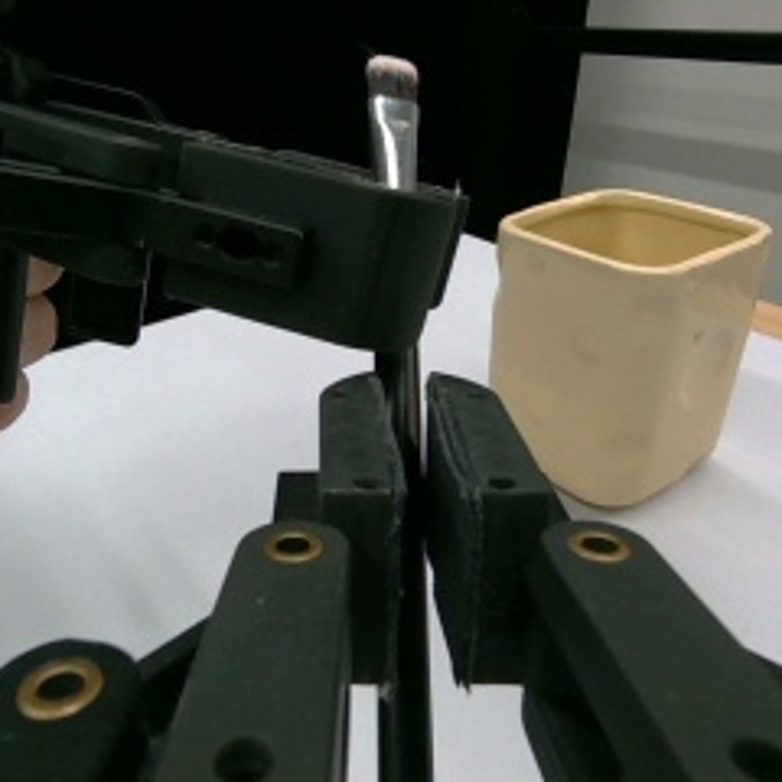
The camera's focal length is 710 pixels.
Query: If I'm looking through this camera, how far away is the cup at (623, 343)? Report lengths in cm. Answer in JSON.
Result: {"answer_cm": 25.1}
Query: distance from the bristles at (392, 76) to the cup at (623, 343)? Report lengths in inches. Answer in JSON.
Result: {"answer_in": 6.4}
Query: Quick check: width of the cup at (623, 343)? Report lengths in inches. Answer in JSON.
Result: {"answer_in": 4.0}
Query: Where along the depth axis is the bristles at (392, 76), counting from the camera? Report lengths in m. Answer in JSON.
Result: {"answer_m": 0.123}
